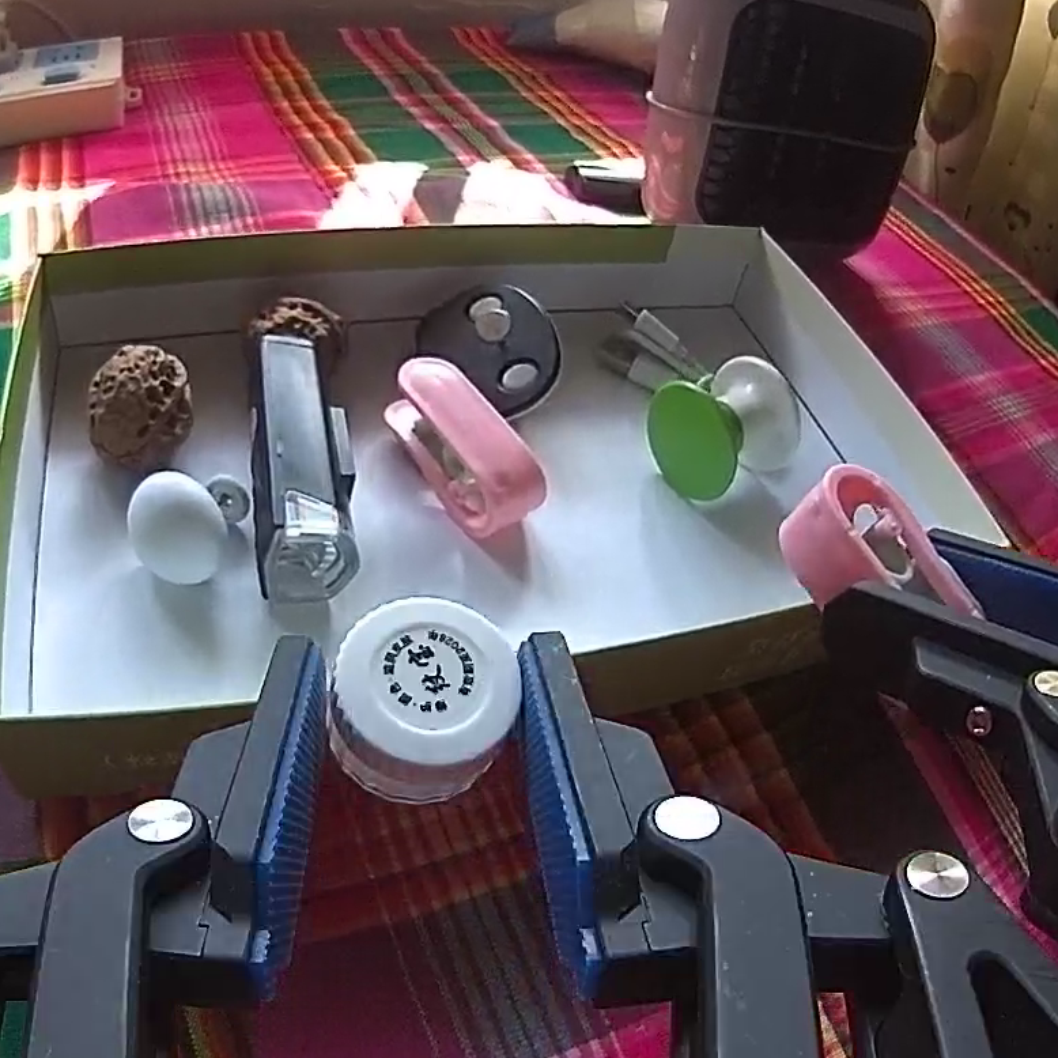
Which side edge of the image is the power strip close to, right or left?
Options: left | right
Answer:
left
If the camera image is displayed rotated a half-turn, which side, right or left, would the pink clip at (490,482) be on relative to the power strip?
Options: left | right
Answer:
left
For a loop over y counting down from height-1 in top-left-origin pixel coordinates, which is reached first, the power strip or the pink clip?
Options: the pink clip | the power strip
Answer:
the pink clip
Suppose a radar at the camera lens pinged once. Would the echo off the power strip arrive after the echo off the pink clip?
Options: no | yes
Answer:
yes
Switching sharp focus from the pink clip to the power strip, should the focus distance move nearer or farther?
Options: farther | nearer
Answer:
farther
